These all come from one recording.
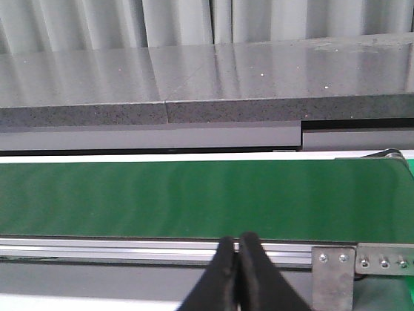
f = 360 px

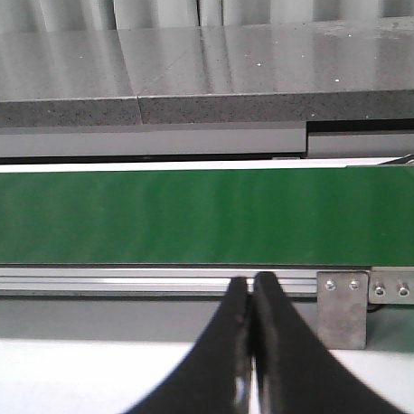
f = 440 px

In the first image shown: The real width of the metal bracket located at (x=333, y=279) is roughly 3.2 centimeters.
